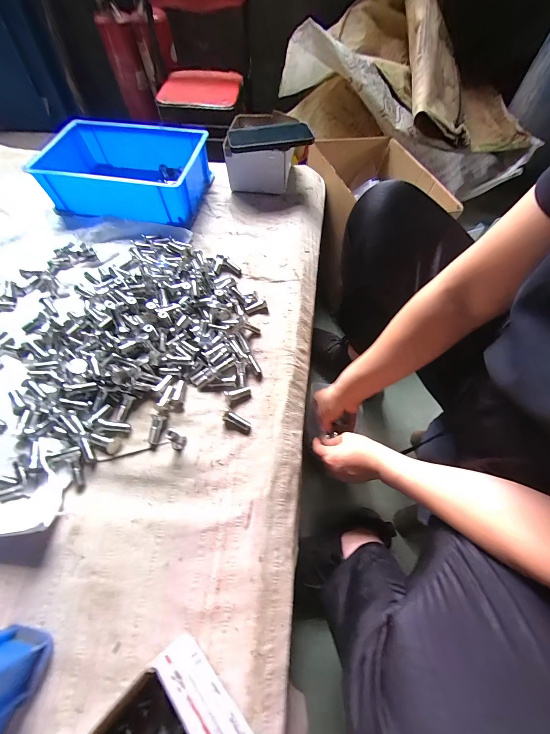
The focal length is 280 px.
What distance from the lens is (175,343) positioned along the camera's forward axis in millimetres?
406

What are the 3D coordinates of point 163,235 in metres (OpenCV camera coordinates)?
(-0.209, -0.247, 0.530)

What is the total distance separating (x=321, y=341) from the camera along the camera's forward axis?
2.332 ft

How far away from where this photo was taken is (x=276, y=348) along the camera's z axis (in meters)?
0.413

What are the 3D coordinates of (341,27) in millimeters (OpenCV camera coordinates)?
(225, -1149, 956)

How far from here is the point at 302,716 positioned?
403 millimetres

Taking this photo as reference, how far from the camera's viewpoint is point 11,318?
1.448 ft

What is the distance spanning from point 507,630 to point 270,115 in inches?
33.04

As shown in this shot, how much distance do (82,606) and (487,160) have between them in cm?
146.0

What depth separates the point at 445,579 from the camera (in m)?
0.247

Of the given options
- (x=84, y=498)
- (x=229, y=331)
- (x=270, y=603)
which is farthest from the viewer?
(x=229, y=331)

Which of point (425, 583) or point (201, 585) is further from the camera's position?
point (201, 585)

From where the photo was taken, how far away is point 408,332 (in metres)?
0.349

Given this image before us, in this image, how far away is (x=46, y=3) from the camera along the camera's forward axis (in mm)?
924

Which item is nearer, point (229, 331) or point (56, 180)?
point (229, 331)

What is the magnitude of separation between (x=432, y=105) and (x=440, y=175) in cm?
21.7

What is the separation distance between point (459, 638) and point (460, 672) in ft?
0.068

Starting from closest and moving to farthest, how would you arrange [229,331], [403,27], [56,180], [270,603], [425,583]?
[425,583] < [270,603] < [229,331] < [56,180] < [403,27]

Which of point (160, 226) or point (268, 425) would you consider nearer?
point (268, 425)

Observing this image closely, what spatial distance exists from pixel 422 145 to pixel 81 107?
1476 mm

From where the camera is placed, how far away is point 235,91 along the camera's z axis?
3.322 feet

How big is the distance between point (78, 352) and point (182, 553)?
287mm

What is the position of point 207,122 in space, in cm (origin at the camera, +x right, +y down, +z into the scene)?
(-26.3, -95.6, 110.4)
